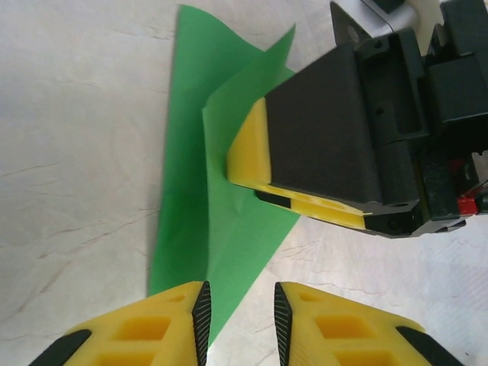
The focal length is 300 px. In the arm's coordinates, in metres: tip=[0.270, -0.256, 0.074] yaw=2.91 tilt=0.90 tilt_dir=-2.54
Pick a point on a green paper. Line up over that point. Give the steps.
Green paper: pixel (219, 235)
Spot straight below the gripper: (161, 277)
Gap right in the picture ≈ 0.028 m
Gap up in the picture ≈ 0.019 m
Picture right, in the arm's axes = (cos(yaw), sin(yaw)) = (cos(2.91), sin(2.91)) = (-0.973, 0.230)
Picture up, in the arm's axes = (-sin(yaw), cos(yaw)) = (-0.230, -0.973)
Move = gap right × picture right + gap up × picture up = 0.028 × (-0.973, 0.230) + 0.019 × (-0.230, -0.973) = (-0.032, -0.012) m
Target = tip + move = (0.270, -0.256) + (-0.032, -0.012) = (0.238, -0.268) m
Length of the move = √((-0.032)² + (-0.012)²) = 0.034 m
Lined up to begin with (within 0.02 m)? 0.034 ≥ 0.02, so no
